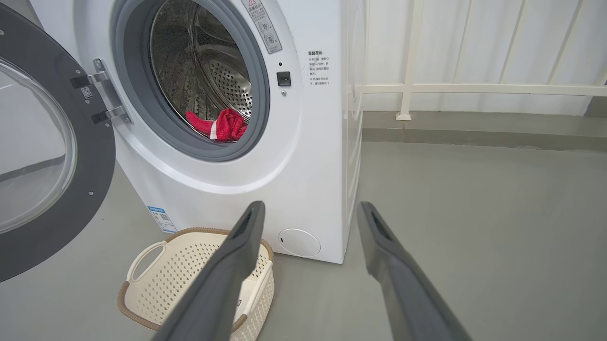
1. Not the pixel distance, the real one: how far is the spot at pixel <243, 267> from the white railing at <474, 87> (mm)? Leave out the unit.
1399
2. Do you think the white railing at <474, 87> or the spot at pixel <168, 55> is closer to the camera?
spot at pixel <168, 55>
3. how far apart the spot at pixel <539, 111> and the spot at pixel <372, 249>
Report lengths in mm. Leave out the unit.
1641
